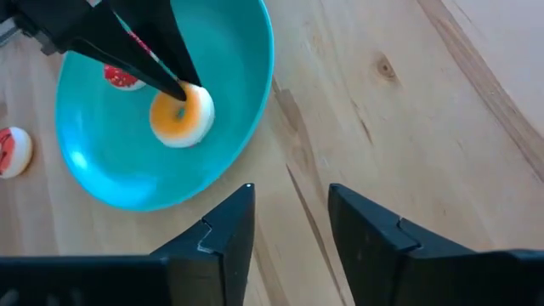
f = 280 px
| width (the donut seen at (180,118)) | 4 cm |
